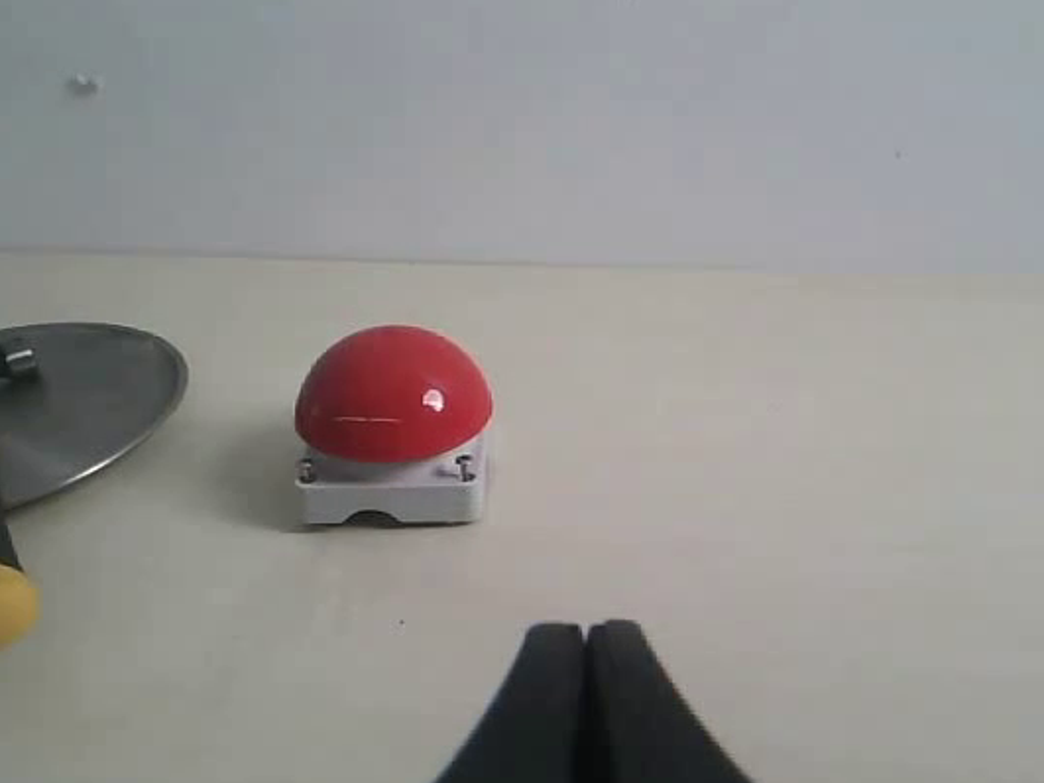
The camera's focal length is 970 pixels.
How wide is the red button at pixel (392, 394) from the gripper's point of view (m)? 0.081 meters
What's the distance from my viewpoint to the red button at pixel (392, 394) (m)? 0.406 meters
